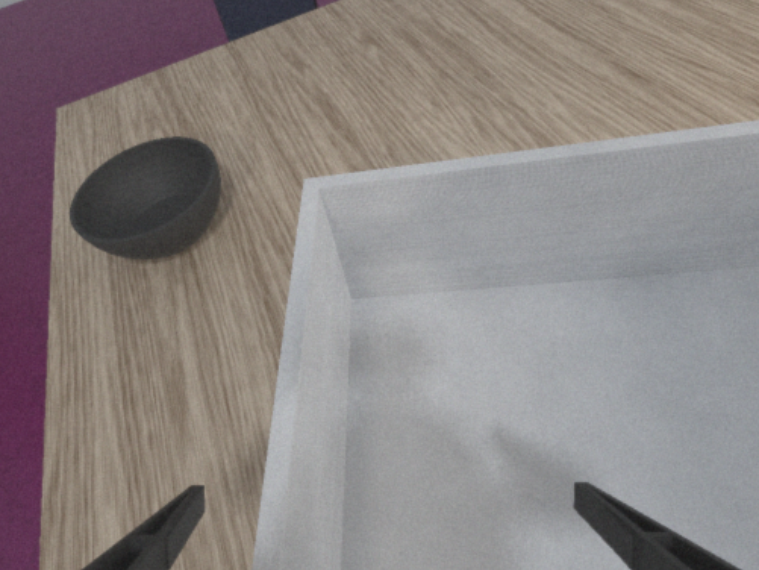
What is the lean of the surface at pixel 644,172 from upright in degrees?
0°.

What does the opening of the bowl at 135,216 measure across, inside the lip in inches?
5 inches.

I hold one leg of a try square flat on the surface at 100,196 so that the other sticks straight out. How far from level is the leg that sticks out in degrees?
19°.

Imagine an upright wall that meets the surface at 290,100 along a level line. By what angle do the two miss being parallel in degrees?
90°.

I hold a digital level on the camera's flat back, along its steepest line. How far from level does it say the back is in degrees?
39°.

